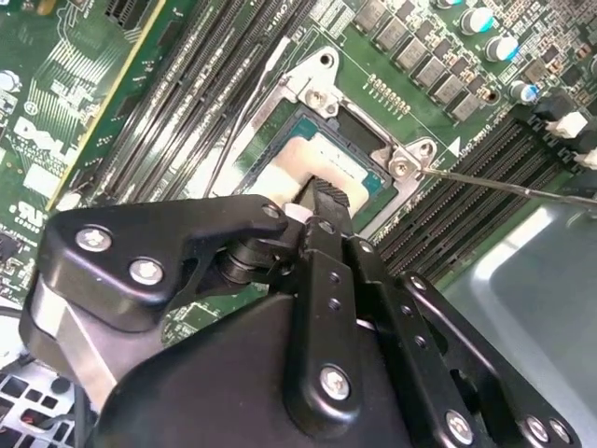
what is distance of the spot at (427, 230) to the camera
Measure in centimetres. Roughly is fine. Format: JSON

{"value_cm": 18}

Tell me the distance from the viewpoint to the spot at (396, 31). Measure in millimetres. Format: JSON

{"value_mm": 134}

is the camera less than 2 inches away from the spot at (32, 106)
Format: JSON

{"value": false}

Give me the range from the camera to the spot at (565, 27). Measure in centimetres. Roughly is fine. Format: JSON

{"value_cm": 14}

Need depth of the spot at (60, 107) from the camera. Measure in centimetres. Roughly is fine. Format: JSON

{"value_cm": 15}

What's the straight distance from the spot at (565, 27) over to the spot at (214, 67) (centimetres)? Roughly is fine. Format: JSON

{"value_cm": 14}

